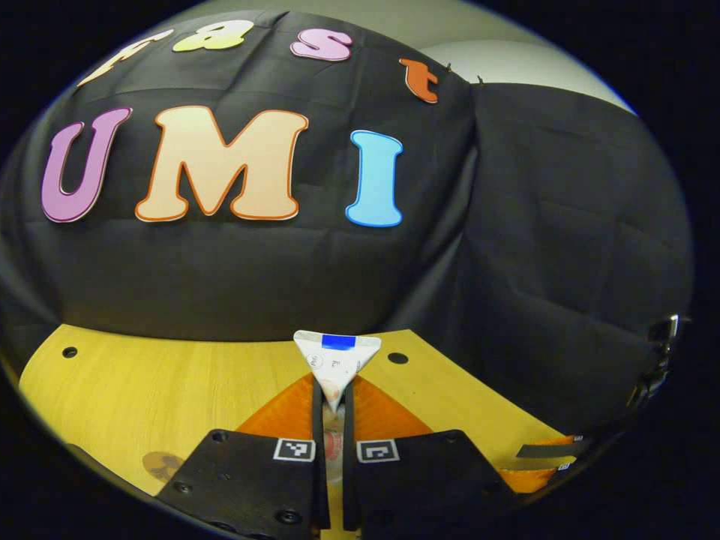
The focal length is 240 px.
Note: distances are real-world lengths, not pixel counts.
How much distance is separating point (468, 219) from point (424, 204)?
0.21 meters

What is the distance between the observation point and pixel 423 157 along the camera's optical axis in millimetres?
585

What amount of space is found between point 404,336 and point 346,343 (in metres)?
0.58

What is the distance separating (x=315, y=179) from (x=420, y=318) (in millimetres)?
565

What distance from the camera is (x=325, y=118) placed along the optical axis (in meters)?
0.46

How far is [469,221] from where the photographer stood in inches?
28.41

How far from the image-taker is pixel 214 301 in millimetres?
462

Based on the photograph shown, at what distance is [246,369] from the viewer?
40.6 centimetres

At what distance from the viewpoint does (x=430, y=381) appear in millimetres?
479

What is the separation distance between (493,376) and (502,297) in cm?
31.0

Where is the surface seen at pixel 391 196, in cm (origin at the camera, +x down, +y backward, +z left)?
(-21.0, -58.0, -8.3)

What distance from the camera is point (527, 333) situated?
1.923 ft

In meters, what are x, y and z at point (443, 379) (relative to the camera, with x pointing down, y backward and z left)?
(0.290, -0.490, -0.204)

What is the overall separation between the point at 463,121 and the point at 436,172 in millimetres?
281

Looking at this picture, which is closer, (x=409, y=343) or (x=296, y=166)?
(x=296, y=166)

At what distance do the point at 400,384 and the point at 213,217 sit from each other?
559mm

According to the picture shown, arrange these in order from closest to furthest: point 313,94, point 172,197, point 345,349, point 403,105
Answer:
point 345,349 < point 172,197 < point 313,94 < point 403,105

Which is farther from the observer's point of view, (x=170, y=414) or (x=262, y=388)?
(x=262, y=388)

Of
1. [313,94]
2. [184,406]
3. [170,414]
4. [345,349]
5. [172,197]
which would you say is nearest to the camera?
[345,349]

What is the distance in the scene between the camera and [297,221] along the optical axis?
0.50m

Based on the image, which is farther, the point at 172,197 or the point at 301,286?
the point at 301,286

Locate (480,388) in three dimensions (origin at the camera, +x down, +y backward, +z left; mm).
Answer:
(322, -466, -303)

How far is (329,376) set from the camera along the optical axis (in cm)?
11.9
